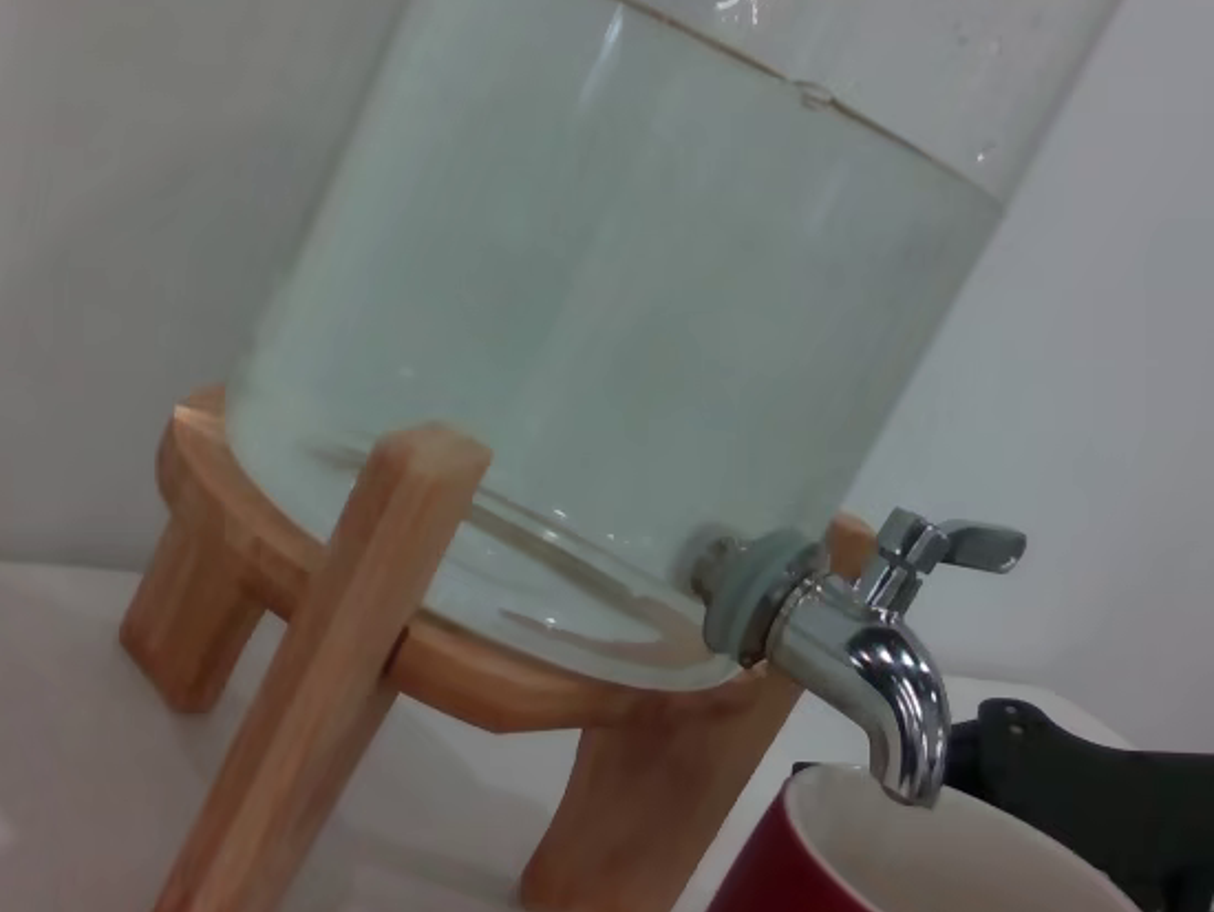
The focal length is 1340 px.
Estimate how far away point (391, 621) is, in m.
0.252
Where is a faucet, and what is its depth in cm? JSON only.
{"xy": [866, 643], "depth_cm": 27.3}
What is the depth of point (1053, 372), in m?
0.692
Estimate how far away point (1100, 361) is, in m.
0.707
